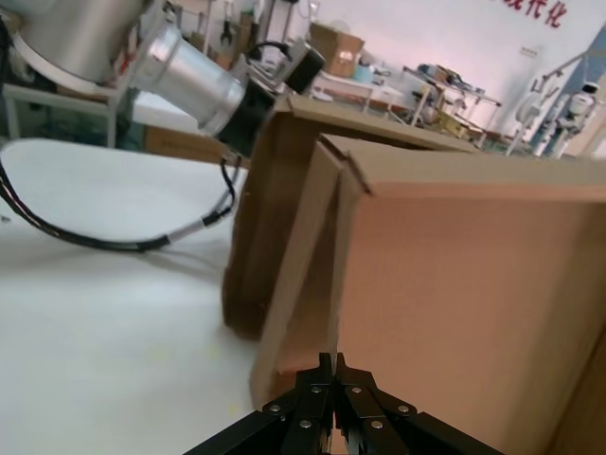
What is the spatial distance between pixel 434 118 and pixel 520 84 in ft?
6.081

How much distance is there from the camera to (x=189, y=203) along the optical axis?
58.6cm

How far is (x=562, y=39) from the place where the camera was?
5198mm

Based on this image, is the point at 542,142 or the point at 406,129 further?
the point at 542,142

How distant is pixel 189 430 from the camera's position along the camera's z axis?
304mm

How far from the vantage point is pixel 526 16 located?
194.97 inches

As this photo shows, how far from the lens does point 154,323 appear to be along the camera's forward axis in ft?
1.247

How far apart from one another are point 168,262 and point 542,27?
639.7 centimetres

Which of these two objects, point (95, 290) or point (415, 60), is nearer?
point (95, 290)

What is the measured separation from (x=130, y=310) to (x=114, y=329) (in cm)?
2.8

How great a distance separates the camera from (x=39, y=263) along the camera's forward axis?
0.398 metres

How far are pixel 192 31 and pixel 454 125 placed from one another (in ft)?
10.412

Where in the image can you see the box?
(454, 285)

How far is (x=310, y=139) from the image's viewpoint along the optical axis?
34.2 cm

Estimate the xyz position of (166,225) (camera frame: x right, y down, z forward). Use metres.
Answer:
(-0.195, -0.007, 0.520)

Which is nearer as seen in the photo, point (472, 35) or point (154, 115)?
point (154, 115)

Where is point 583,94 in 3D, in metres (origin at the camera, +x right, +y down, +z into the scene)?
(3.892, -1.891, 5.121)

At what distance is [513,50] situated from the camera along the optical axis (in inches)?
203.08
